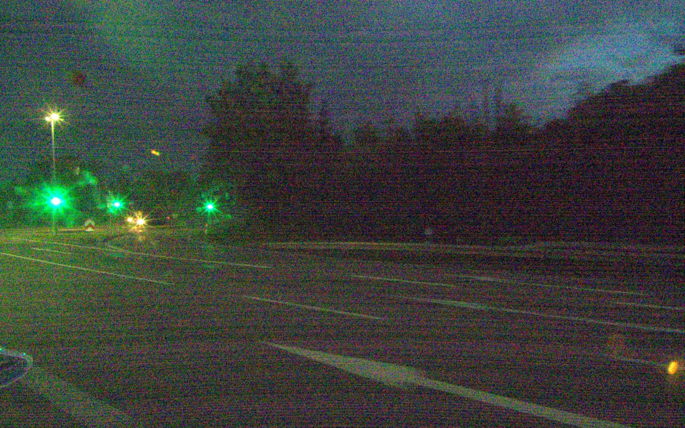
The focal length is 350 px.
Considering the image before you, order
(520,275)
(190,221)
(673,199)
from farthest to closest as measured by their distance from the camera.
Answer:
(190,221)
(673,199)
(520,275)

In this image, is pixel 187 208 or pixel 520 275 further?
pixel 187 208

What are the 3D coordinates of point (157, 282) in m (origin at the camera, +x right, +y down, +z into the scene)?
(-4.54, 1.46, 8.55)

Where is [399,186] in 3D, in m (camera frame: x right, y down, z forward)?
(3.00, -1.75, 18.70)

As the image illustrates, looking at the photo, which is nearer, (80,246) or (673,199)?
(673,199)

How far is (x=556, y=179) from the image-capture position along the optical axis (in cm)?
1451

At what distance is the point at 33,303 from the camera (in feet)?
21.0

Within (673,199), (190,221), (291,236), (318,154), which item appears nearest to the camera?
(673,199)

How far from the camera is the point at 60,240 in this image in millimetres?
22587

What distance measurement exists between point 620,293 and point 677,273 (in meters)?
5.49

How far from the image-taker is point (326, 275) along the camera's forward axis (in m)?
9.94

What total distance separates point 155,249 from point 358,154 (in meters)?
12.8

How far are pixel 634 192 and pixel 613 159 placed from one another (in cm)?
151

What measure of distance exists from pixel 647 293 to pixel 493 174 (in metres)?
10.6

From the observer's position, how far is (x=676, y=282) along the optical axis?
9987mm

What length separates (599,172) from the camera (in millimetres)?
13662

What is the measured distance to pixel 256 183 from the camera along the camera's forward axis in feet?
99.3

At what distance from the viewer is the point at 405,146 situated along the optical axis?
17931mm

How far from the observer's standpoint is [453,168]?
18.6 meters

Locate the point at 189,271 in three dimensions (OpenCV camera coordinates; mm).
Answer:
(-4498, 1455, 10299)

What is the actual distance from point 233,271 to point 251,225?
18.6 metres

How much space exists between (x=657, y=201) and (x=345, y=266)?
1153 cm

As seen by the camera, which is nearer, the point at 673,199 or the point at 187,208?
the point at 673,199
